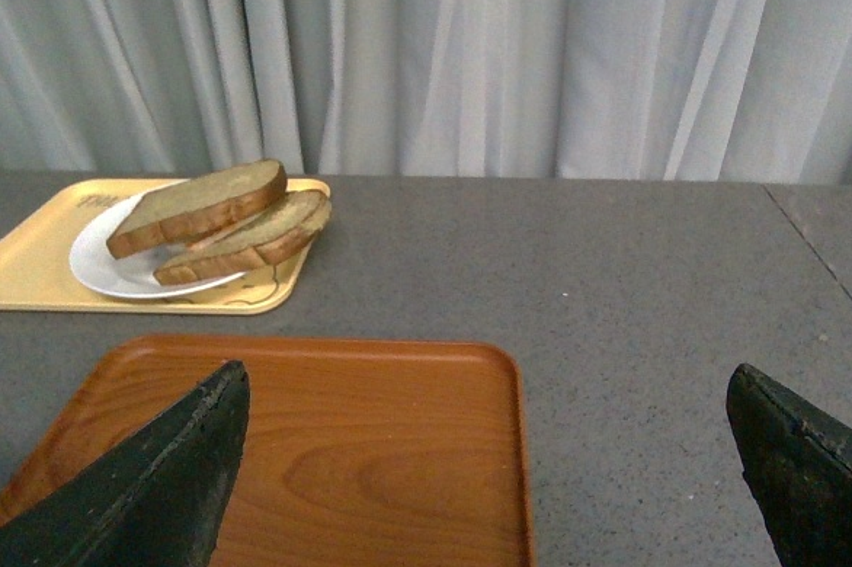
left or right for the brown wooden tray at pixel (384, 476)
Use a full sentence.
Measured against the claw, the brown wooden tray at pixel (384, 476) lies left.

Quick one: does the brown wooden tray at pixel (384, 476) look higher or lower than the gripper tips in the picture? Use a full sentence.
The brown wooden tray at pixel (384, 476) is lower in the picture.

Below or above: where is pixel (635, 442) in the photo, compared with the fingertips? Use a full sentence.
In the photo, pixel (635, 442) is below the fingertips.

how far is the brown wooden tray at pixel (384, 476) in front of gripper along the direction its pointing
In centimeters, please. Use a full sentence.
Depth-wise, along the approach, the brown wooden tray at pixel (384, 476) lies in front of the fingers by 16.0 cm.

